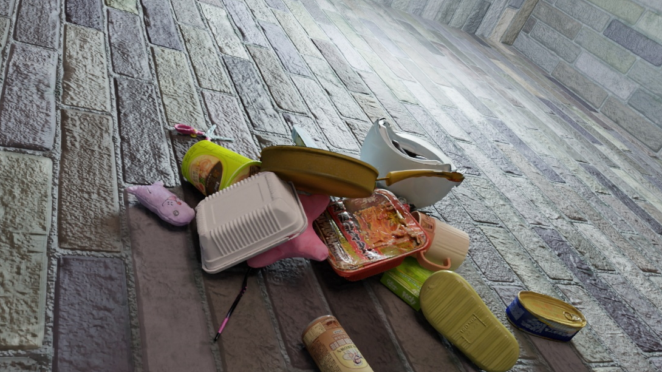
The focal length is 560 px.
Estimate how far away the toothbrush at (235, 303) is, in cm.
81.6
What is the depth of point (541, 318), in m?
1.026
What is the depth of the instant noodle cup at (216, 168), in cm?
97.7
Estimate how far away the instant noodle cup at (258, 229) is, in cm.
85.3
